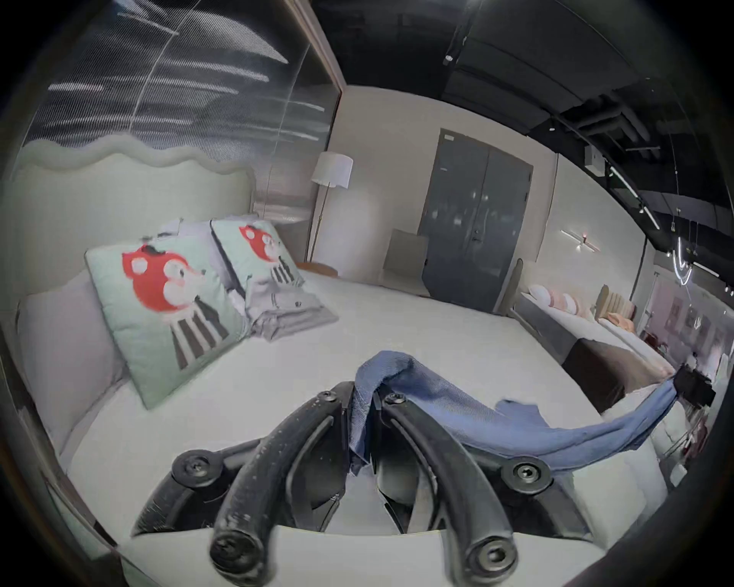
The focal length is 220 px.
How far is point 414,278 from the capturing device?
6.549 feet

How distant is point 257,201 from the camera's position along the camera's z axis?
137.1cm

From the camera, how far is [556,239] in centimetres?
239.6

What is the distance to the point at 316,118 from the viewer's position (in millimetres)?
1805

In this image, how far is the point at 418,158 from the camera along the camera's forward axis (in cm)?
233.6

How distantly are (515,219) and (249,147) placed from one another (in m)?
3.129

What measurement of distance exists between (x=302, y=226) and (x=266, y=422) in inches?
90.66

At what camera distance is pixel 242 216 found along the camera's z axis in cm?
106.8

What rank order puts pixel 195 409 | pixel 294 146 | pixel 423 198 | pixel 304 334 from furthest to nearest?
pixel 423 198, pixel 294 146, pixel 304 334, pixel 195 409

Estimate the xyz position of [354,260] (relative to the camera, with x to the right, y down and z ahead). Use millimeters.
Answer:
(-166, -439, 2838)

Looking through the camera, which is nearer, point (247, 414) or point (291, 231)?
point (247, 414)

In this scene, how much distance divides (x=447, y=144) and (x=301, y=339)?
2846mm

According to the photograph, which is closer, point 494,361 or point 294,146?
point 494,361

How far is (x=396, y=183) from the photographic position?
247.3 cm

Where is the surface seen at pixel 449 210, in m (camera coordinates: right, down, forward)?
(1.050, -1.060, 2.523)

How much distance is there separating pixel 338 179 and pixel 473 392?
1.960 metres

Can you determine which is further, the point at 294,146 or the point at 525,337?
the point at 294,146

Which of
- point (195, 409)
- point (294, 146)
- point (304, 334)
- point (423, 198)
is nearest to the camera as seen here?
point (195, 409)

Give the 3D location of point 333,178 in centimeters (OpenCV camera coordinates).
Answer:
(-31.1, -106.2, 181.9)

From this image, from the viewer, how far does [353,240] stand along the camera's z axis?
2.755 metres

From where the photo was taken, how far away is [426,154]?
7.577 feet

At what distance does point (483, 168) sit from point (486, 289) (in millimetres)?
1678

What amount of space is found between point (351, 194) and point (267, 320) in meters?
2.333
